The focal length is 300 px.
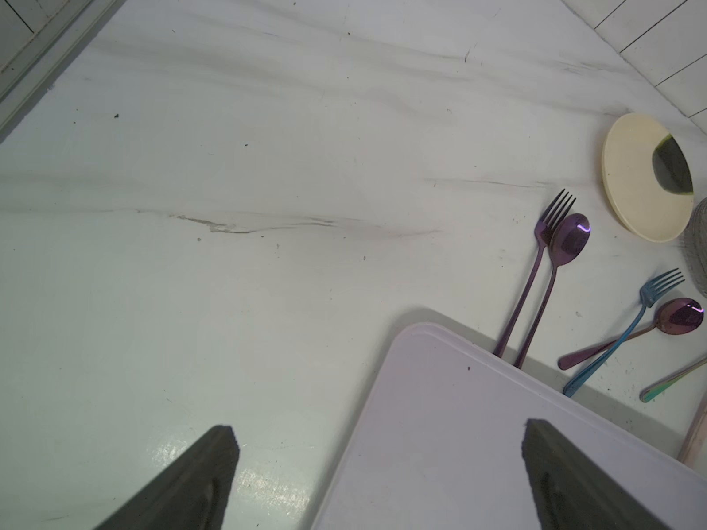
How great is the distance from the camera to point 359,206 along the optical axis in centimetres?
26.6

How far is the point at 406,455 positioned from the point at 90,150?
1.072 ft

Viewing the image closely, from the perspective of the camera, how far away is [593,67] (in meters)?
0.382

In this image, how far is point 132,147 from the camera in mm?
224

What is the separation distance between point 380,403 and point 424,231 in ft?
0.487

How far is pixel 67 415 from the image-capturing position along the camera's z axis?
19.4 cm

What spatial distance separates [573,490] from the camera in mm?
69

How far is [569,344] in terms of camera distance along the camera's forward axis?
12.31 inches

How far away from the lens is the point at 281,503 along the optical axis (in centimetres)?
22.1

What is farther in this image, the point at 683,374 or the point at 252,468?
the point at 683,374

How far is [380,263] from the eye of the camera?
0.265 metres

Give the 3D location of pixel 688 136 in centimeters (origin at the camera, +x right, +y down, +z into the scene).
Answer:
(48.7, -17.5, 42.0)

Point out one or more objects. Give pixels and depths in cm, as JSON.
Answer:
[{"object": "blue metal fork", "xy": [647, 301], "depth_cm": 34.7}, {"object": "slim purple metal fork", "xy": [539, 257], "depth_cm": 31.0}, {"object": "purple metal spoon", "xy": [570, 237], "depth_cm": 30.5}, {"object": "rainbow-coloured fork", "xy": [687, 373], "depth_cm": 35.9}]

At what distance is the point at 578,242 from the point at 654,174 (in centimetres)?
18.7

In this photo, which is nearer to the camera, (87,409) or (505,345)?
(87,409)

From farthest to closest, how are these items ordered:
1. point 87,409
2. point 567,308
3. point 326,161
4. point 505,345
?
point 567,308 → point 505,345 → point 326,161 → point 87,409

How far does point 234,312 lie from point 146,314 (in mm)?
57

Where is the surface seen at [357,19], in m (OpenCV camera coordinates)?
(0.005, -0.225, 0.290)
